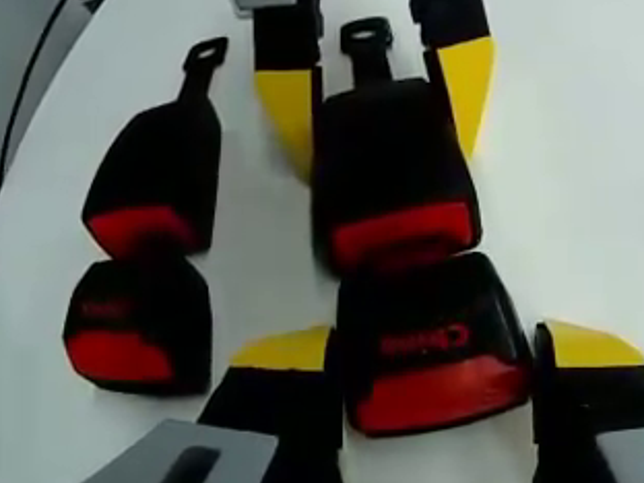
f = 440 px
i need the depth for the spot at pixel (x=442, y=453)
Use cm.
11.5 centimeters
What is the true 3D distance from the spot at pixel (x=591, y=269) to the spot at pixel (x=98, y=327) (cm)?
16.6 centimeters
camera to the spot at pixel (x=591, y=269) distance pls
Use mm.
129 millimeters
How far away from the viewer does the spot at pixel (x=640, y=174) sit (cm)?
13.8 centimeters
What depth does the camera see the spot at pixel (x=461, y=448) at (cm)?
11.4 centimeters
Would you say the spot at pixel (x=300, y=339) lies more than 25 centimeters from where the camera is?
no
